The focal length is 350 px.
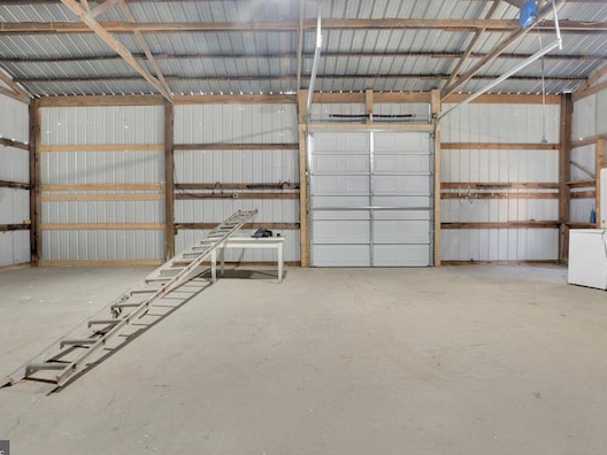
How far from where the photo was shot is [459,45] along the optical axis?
8.70 meters

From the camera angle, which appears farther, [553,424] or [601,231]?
[601,231]

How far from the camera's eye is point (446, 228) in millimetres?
10507

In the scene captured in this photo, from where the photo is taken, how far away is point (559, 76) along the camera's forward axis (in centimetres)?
985

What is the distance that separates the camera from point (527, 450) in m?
2.23

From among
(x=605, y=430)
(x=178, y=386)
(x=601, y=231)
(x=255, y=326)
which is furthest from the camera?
(x=601, y=231)

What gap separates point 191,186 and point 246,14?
496 cm

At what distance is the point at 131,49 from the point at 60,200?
5055 mm

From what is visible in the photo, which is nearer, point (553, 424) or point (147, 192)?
point (553, 424)

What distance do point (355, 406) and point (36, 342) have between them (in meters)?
3.79

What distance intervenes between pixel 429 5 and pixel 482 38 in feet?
6.48

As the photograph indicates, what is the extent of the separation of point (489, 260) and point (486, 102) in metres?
4.71

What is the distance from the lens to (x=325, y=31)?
817 centimetres

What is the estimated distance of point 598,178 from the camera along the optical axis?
30.6 feet

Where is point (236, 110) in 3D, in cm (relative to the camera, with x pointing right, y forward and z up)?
(-202, 1035, 350)

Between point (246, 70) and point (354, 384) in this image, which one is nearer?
point (354, 384)

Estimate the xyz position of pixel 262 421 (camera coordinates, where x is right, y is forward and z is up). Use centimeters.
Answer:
(-30, 253, -139)

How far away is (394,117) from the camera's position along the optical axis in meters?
10.2

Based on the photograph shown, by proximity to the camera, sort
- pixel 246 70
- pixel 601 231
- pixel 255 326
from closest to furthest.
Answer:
pixel 255 326
pixel 601 231
pixel 246 70

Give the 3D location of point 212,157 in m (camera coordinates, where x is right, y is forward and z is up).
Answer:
(-2.75, 10.38, 2.09)

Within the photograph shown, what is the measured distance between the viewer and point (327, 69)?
371 inches

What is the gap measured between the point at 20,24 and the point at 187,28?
3.33 meters

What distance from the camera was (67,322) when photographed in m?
4.88
